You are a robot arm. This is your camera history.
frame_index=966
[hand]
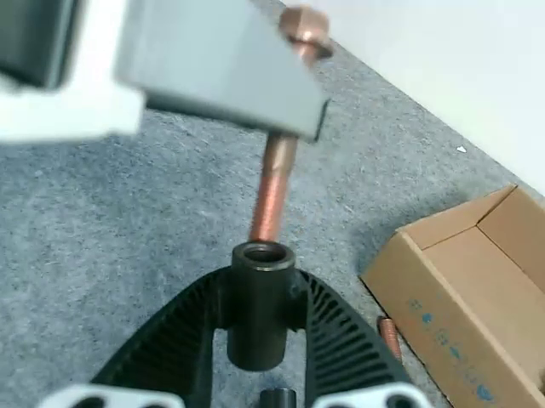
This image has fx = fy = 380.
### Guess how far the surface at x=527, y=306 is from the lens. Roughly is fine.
Approx. 29 cm.

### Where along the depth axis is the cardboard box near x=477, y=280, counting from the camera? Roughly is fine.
Approx. 29 cm.

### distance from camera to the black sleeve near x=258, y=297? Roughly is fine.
Approx. 11 cm.

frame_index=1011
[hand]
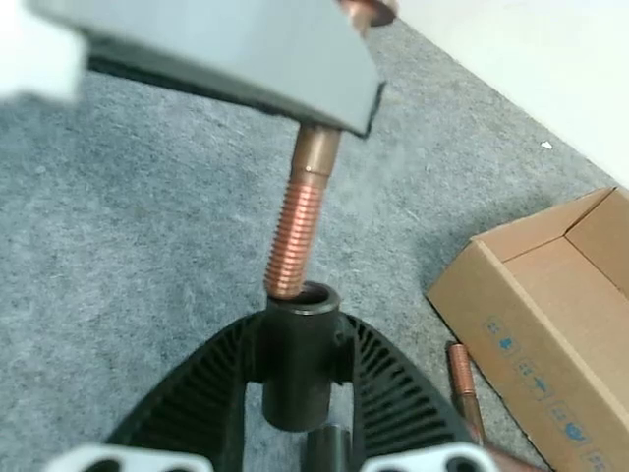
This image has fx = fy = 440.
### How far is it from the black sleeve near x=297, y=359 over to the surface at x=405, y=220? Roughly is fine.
Approx. 20 cm.

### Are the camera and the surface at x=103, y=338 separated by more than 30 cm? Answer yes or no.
No.

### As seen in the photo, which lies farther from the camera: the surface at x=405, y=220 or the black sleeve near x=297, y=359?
The surface at x=405, y=220.

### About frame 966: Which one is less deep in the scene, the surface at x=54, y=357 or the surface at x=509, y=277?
The surface at x=54, y=357.

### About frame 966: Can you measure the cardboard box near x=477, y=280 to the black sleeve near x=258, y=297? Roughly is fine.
Approx. 24 cm.

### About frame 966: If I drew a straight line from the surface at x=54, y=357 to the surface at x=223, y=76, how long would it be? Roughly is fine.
Approx. 17 cm.

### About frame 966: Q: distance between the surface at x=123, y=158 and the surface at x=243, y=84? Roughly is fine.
Approx. 23 cm.

